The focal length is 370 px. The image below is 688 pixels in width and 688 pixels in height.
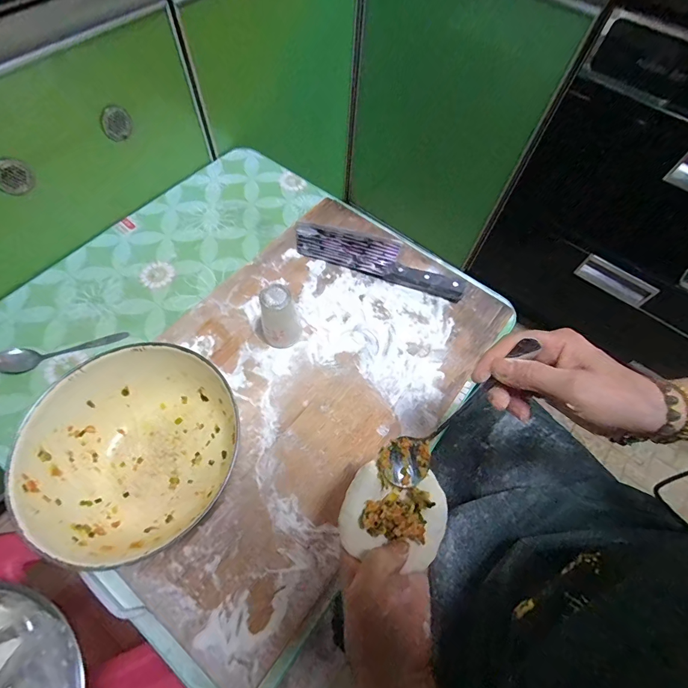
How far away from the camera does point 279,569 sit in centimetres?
38.1

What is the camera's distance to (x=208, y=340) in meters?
0.499

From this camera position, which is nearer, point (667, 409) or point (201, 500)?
point (667, 409)

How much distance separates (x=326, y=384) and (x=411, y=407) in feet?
0.367

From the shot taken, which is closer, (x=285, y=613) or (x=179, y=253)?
(x=285, y=613)

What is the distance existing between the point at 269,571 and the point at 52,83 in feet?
2.769

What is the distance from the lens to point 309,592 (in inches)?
14.68

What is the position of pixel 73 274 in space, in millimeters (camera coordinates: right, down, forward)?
(-411, -105, 561)

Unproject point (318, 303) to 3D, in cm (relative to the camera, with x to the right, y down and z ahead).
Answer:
(-3.7, -5.8, 53.2)

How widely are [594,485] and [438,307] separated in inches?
11.17

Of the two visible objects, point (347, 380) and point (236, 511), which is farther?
point (347, 380)

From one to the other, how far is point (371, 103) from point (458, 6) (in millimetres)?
301

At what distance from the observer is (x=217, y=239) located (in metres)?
0.604

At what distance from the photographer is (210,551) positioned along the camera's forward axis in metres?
0.386

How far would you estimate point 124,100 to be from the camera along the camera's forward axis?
68.7 cm

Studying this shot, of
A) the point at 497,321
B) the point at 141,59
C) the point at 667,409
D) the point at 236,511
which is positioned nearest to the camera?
the point at 667,409

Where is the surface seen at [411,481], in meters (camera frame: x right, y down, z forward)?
(0.055, 0.113, 0.305)

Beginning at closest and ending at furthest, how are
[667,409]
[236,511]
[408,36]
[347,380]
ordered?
[667,409] < [236,511] < [347,380] < [408,36]

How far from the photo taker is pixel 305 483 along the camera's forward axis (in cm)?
42.0

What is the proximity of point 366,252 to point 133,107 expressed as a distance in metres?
0.542

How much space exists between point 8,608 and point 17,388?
0.248 m

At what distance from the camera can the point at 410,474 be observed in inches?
12.06

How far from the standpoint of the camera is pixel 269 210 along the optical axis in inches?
25.16
